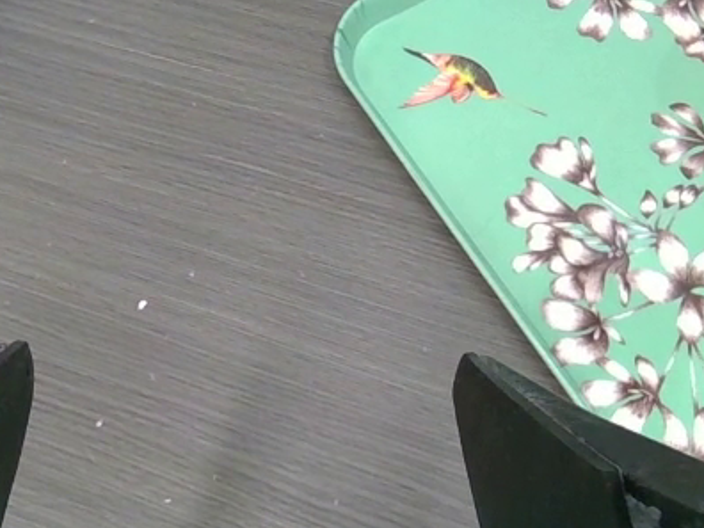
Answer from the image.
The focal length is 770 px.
Q: Could you work out the distance between the surface at 447,502 and the surface at 143,358? (Unit: centimetres)
A: Just about 15.7cm.
Q: Looking at this photo, what's the depth of the surface at 210,436? (Unit: centimetres)
A: Estimated at 35.4cm.
Q: Tell me which of the surface at 447,27 and the surface at 143,358 sits nearer to the lens.
A: The surface at 143,358 is closer to the camera.
Q: Estimate depth: the surface at 447,502. (Unit: centimetres)
A: It's about 35.0cm away.
Q: Report the point-to-point distance between the surface at 447,27 and the surface at 98,310. (Unit: centimetres)
A: The distance is about 25.0cm.
Q: How far away from the viewer does the surface at 66,388 sit? (Unit: centimetres)
A: Somewhere near 35.7cm.
Q: How far back from the lens is the surface at 98,310? (Unit: centimetres)
A: The camera is 37.4cm from the surface at 98,310.
Q: Distance of the surface at 610,262 from the lens? (Unit: centimetres)
A: Around 39.7cm.
